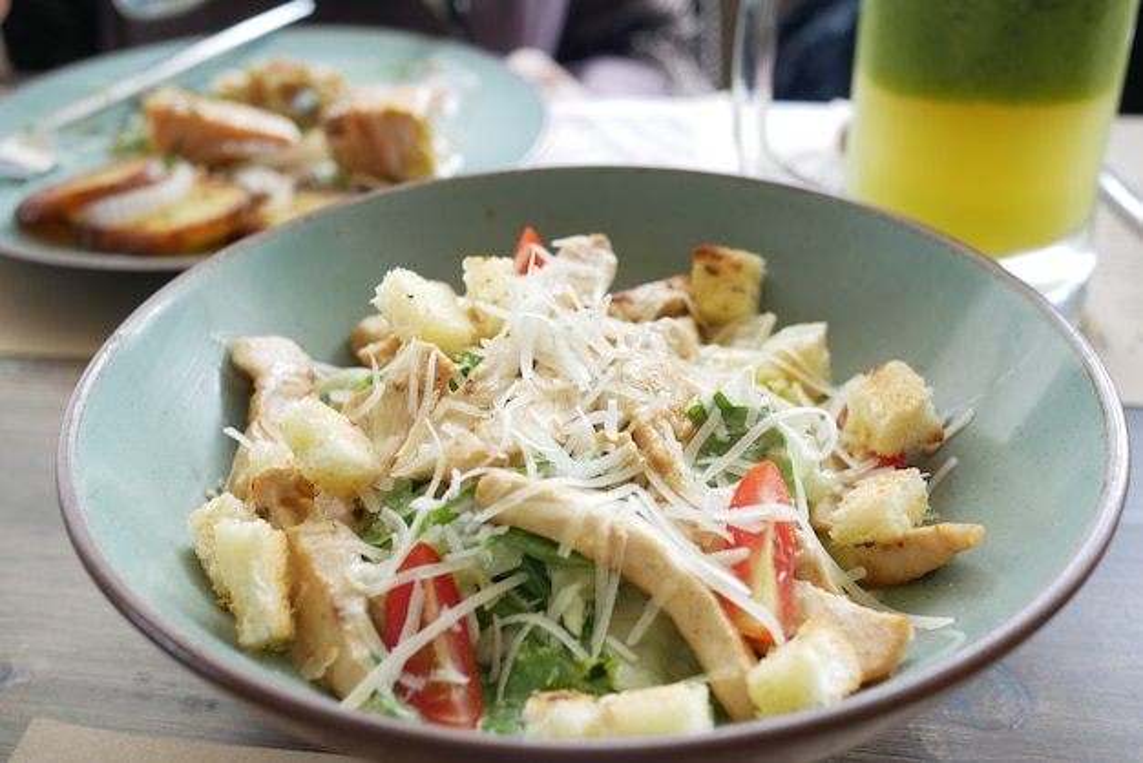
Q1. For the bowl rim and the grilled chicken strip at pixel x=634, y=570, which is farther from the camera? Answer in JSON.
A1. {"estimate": "grilled chicken strip"}

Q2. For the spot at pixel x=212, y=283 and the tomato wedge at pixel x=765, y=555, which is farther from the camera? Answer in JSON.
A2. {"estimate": "spot at pixel x=212, y=283"}

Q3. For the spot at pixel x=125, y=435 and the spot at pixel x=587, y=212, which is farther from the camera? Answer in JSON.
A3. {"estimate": "spot at pixel x=587, y=212"}

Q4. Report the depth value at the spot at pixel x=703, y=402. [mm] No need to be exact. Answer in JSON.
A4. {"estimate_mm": 417}

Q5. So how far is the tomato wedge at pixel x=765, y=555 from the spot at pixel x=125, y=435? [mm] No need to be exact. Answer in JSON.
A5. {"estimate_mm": 156}

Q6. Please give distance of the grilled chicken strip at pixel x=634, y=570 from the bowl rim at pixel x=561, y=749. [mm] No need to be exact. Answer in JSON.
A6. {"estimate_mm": 65}

